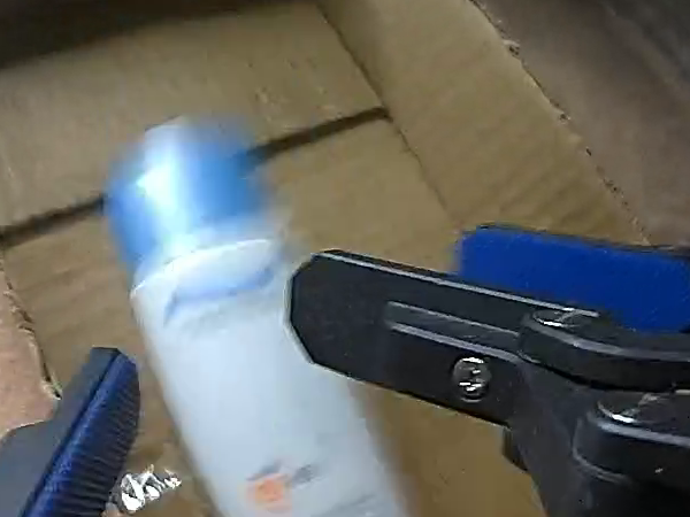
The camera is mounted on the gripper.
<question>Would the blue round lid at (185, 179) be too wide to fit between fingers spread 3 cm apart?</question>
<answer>Yes</answer>
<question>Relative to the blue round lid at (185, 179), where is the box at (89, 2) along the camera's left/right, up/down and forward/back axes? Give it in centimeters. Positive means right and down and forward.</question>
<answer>-5.1, -6.4, 6.0</answer>
